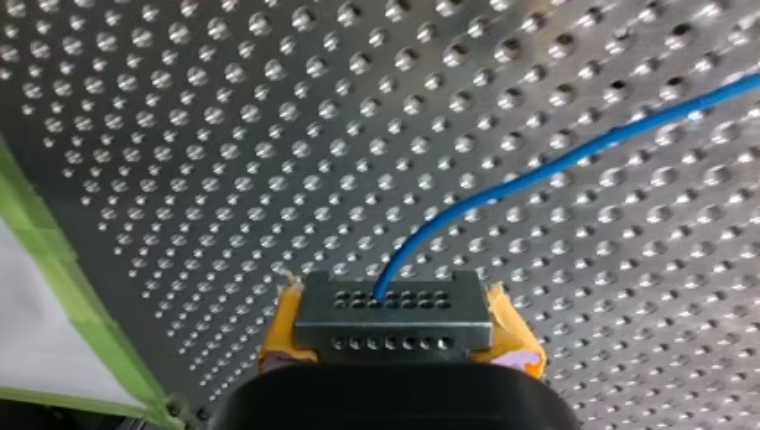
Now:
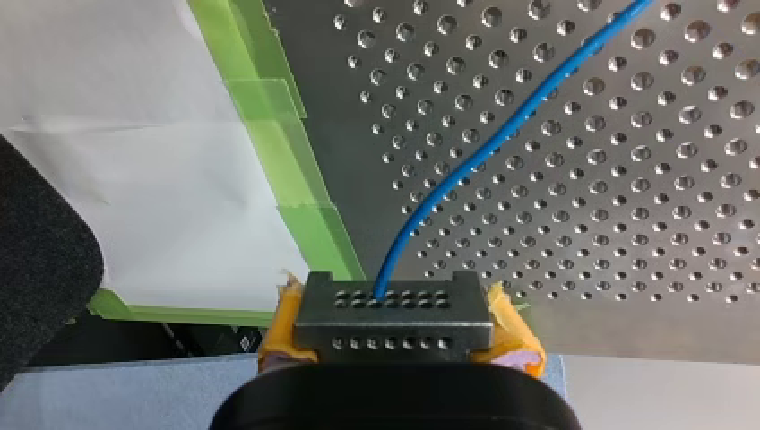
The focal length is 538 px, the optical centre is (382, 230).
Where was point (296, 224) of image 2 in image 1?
[87, 335]
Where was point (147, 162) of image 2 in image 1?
out of view
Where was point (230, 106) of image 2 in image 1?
[16, 242]
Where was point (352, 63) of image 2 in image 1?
[102, 226]
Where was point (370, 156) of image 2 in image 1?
[132, 292]
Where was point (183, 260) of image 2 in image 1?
[1, 351]
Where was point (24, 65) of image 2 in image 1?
out of view
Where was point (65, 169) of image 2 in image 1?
out of view
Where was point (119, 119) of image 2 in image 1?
out of view
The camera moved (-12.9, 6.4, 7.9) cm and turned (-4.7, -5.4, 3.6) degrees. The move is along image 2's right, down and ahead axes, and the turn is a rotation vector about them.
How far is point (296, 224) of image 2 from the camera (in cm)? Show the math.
Same point in image 1: (87, 335)
Lens distortion: small
With the camera's turn undone = (87, 335) rotated by (4.7, 5.4, -3.6) degrees = (159, 302)
Disparity in x = 159 − 296 = -137 px
Pixels from centre = 159 − 382 = -223 px
Depth = (focal length × move right − pixels from centre × move ahead) ÷ disparity = (538 × (-12.9) − (-223) × 7.9) ÷ (-137) = (-6940.2 − (-1761.7)) ÷ (-137) = -5178.5 ÷ (-137) = 37.8 cm
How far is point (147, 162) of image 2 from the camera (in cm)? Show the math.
Same point in image 1: out of view, so can't triangulate
Depth by eye ≈ 38.4 cm
